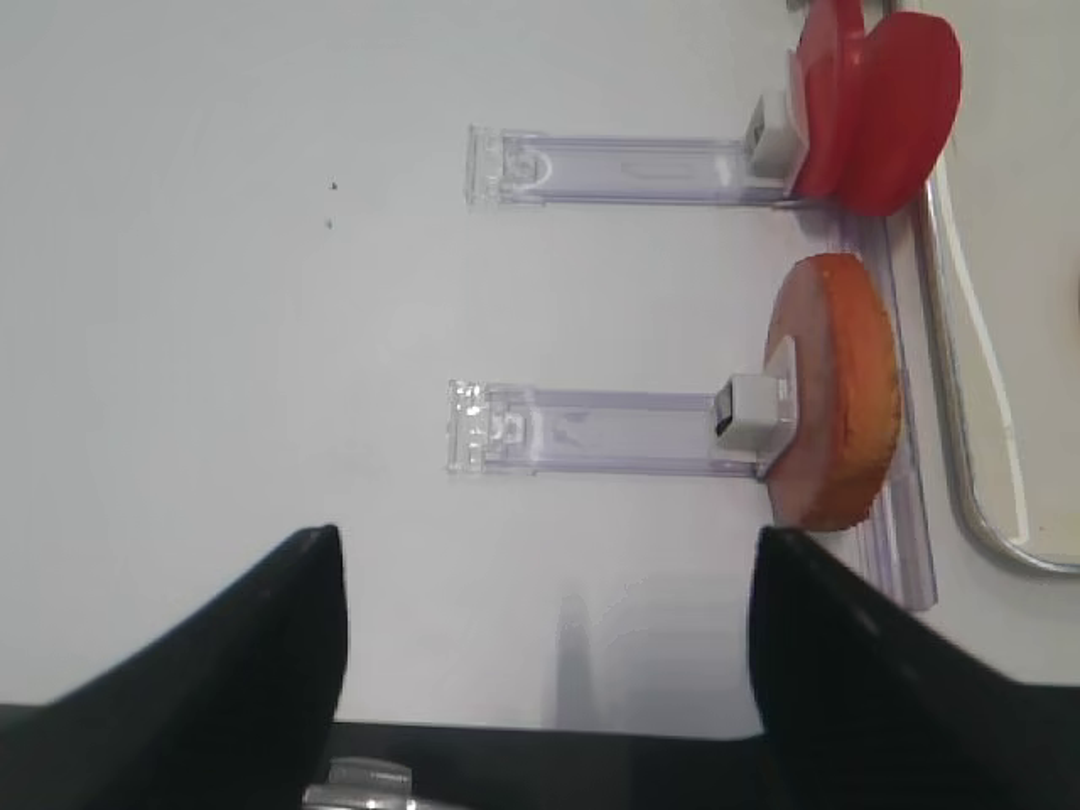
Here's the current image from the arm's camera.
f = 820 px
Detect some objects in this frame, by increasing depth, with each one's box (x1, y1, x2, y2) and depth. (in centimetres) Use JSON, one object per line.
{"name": "orange round sponge", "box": [766, 253, 901, 532], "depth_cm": 25.0}
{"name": "clear plastic rail", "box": [447, 381, 756, 478], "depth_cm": 34.0}
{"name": "white tray", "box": [921, 0, 1080, 574], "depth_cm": 36.8}
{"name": "clear plastic rail", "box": [466, 127, 793, 206], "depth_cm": 38.6}

